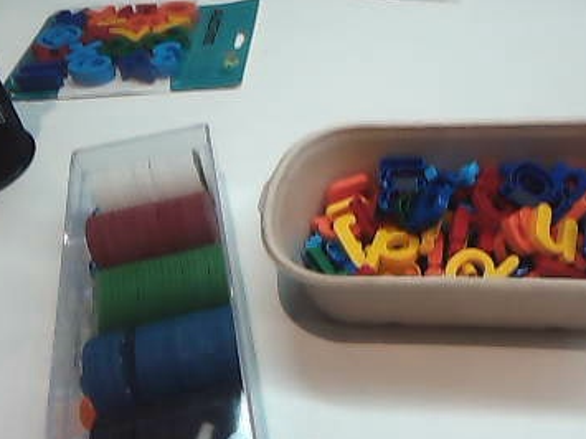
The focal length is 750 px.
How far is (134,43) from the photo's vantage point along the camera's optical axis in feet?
1.826

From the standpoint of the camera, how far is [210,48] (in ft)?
1.837

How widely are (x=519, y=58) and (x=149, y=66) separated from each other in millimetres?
257

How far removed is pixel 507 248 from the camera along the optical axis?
340mm

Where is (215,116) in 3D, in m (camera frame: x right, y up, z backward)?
(-0.051, 0.068, -0.494)

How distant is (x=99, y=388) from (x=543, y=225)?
0.655 ft

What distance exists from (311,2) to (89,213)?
29.9cm

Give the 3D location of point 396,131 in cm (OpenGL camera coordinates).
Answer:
(5.3, 4.5, -38.0)

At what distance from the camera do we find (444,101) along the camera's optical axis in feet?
1.551

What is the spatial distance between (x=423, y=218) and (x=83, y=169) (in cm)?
18.1

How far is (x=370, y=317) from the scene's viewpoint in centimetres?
33.5

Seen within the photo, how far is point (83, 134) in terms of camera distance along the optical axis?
0.499 m

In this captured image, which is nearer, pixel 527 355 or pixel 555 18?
pixel 527 355

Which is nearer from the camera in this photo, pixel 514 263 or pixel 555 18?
pixel 514 263

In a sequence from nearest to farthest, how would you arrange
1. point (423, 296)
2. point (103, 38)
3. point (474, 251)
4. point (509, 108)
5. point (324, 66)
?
point (423, 296), point (474, 251), point (509, 108), point (324, 66), point (103, 38)

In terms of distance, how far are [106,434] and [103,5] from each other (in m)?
0.452

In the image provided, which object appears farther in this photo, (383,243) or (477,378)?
(383,243)

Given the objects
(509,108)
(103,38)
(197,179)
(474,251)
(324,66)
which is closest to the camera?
(474,251)

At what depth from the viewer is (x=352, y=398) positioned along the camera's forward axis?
32.3 cm

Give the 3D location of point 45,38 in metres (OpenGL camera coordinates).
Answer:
(-0.190, 0.139, -0.582)

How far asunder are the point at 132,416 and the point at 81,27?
15.44 inches

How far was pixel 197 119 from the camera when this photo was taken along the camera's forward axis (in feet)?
1.624

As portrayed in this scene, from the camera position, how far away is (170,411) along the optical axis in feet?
0.927
